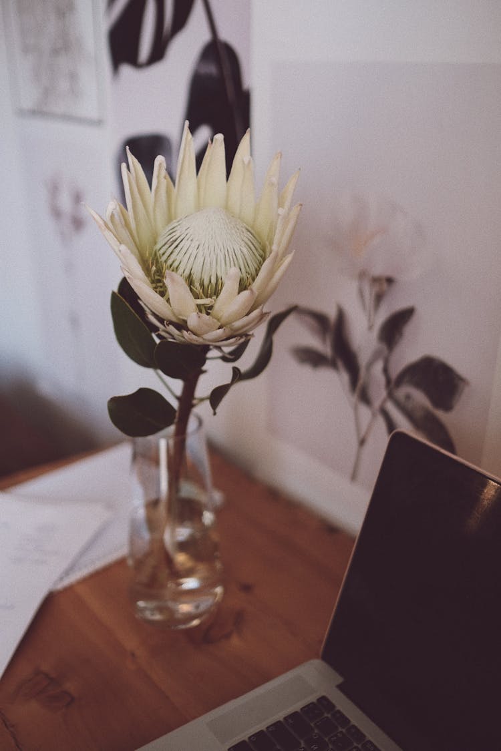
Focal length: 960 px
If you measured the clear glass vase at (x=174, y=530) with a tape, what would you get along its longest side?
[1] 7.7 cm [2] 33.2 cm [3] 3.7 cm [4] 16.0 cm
[4]
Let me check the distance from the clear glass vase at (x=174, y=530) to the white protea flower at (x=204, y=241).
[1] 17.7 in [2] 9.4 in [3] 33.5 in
[2]
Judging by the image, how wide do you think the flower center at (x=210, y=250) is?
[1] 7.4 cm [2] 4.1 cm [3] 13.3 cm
[1]
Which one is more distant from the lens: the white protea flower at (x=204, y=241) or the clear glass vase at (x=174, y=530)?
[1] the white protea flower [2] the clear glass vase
[2]
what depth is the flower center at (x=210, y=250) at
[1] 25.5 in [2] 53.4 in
[1]
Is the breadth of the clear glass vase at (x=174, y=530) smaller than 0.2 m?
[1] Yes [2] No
[1]
